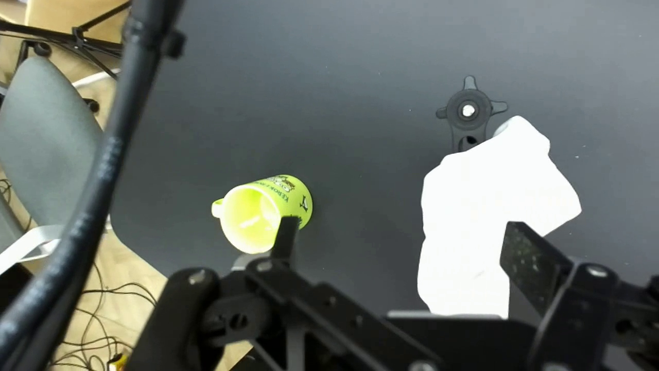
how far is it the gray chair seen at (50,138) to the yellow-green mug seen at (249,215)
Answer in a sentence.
Measured in 3D, the distance from the gray chair seen at (50,138) to the yellow-green mug seen at (249,215) is 40.0 in.
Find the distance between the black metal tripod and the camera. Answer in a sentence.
The range from the camera to the black metal tripod is 43.9 in.
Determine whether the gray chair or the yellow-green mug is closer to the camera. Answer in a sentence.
Of the gray chair and the yellow-green mug, the lower depth value goes to the yellow-green mug.
